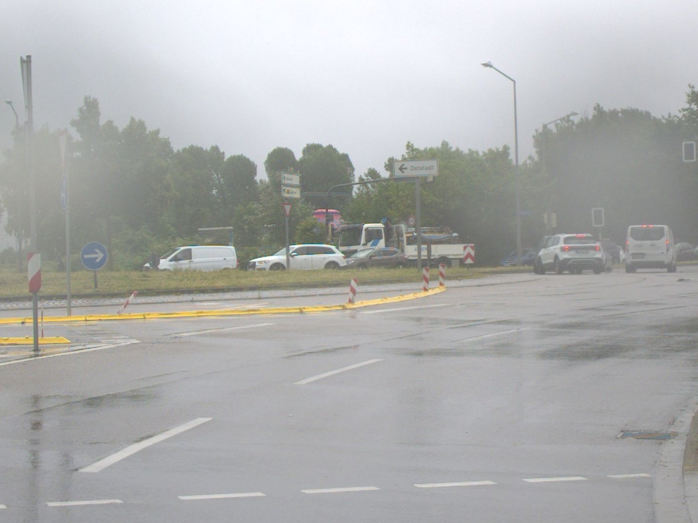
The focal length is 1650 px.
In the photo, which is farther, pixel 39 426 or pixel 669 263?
pixel 669 263

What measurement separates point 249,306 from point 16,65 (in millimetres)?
11155

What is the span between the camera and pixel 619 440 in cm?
1241

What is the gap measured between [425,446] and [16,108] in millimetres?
26816

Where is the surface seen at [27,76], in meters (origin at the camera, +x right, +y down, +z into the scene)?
(-4.07, -2.33, 20.83)

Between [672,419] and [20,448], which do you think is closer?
[672,419]

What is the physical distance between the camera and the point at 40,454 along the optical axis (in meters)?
20.8

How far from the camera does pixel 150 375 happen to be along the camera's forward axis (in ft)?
56.0

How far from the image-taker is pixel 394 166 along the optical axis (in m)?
45.8

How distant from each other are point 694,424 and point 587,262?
50.3 metres

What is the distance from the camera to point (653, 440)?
12.5 meters

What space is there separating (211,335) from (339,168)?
2282 cm

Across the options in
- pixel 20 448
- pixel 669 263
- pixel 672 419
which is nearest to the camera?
pixel 672 419

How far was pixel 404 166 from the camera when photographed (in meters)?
45.5

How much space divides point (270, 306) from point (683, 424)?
60.4ft

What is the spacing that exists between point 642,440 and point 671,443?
33 cm

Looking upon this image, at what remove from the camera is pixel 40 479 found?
68.1ft

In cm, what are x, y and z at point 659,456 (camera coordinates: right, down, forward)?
(211, 132, 1129)

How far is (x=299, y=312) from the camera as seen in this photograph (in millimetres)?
28976

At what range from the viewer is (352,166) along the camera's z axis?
4586 cm

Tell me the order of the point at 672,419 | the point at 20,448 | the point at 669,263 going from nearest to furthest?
1. the point at 672,419
2. the point at 20,448
3. the point at 669,263

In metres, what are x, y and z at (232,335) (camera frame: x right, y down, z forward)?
(-1.66, 1.04, 23.51)
